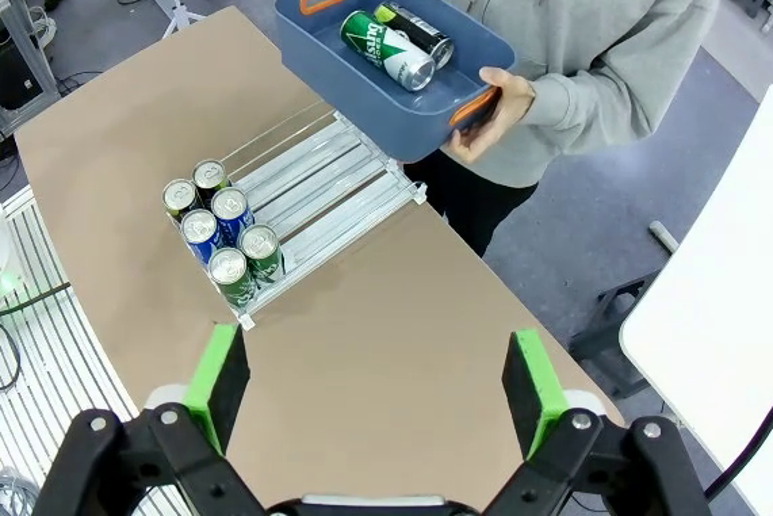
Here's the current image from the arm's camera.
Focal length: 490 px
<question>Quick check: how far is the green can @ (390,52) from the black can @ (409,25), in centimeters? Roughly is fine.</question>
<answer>I get 5 centimeters.</answer>
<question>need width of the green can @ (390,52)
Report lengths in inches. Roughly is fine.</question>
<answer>It measures about 2 inches.</answer>
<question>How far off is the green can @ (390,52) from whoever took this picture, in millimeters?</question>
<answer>It's 594 millimeters away.</answer>
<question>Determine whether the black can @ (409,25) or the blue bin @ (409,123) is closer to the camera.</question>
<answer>The blue bin is in front.</answer>
